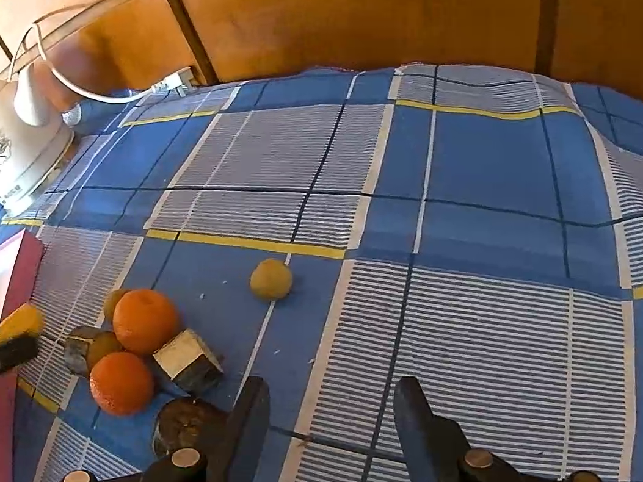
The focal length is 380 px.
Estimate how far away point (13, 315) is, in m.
0.18
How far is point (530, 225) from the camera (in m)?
0.21
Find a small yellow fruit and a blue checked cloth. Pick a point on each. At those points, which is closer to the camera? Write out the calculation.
Small yellow fruit: at (272, 276), depth ≈ 21.2 cm
Blue checked cloth: at (595, 279), depth ≈ 18.2 cm
Compare the depths: 18.2 < 21.2
Closer: blue checked cloth
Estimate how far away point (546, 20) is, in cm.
24.5
